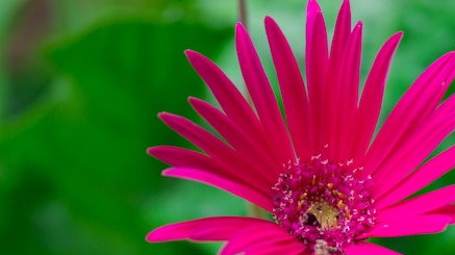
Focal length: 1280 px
the dark pink disc florets seen at [324, 202] distance from the pink petal seen at [291, 88]: 1.5 inches
the dark pink disc florets camera depth: 12.7 inches
viewer distance to the pink petal seen at [291, 88]: 11.7 inches
3D dist the point at [138, 96] to the point at [134, 58]: 0.6 inches
